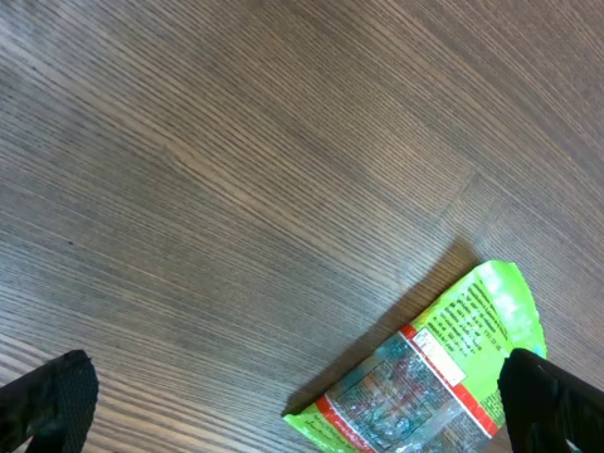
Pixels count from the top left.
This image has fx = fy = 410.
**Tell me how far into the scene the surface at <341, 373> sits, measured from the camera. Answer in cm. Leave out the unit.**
27.6

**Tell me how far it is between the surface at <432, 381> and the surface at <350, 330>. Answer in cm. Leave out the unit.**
6.7

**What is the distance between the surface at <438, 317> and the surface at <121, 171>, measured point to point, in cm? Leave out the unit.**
21.4

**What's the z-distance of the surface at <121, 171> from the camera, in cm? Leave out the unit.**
20.4

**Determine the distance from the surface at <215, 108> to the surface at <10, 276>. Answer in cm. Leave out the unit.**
13.3

